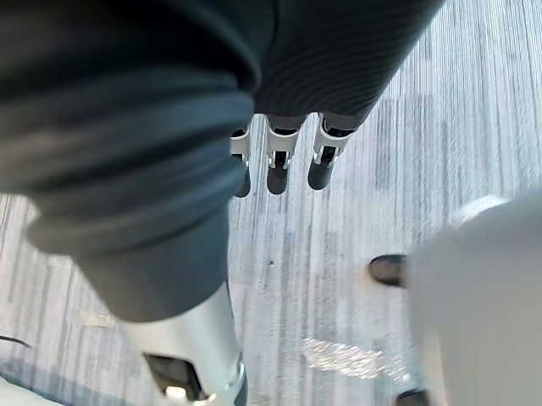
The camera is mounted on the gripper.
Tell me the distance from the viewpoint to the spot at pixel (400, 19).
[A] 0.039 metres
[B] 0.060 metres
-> B
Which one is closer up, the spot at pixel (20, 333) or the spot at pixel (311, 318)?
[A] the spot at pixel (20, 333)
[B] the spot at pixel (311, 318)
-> B
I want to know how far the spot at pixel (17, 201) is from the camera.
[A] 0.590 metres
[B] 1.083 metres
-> B
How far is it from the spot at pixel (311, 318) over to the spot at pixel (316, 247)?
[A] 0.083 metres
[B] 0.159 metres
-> B
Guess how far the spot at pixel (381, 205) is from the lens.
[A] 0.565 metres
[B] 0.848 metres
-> A
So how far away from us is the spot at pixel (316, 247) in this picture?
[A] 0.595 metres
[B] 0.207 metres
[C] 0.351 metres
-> A
